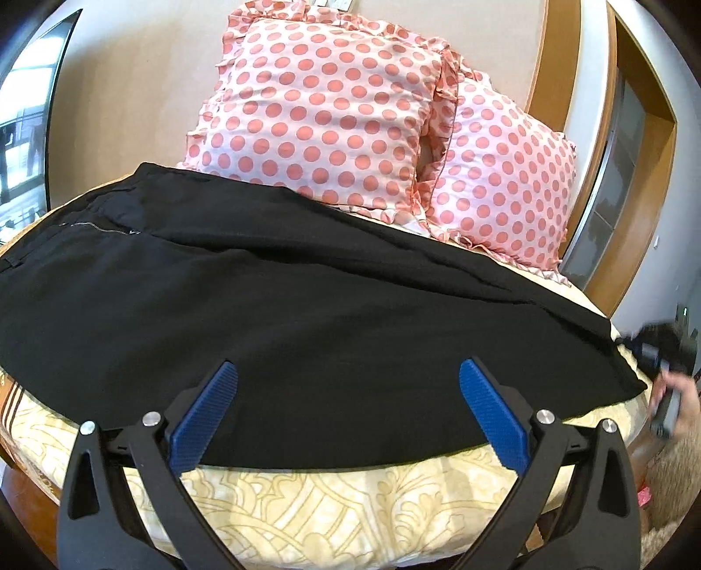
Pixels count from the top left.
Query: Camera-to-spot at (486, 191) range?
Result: 46.9 centimeters
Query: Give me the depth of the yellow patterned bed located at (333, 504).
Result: 9.5 centimeters
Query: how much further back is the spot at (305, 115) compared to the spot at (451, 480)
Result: 28.1 centimeters
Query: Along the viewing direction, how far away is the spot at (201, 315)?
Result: 16.3 centimeters
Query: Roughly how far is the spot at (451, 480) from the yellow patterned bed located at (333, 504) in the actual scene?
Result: 6.9 centimeters
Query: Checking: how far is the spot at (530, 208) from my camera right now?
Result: 46.9 centimeters
